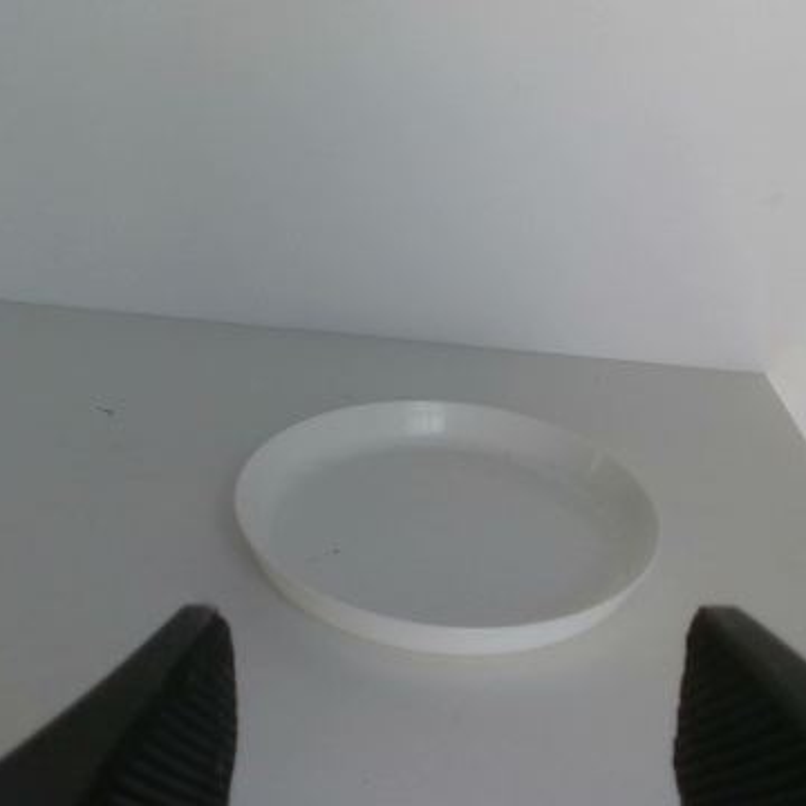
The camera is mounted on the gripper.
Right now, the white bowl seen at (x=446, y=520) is 34 cm from the gripper tips.
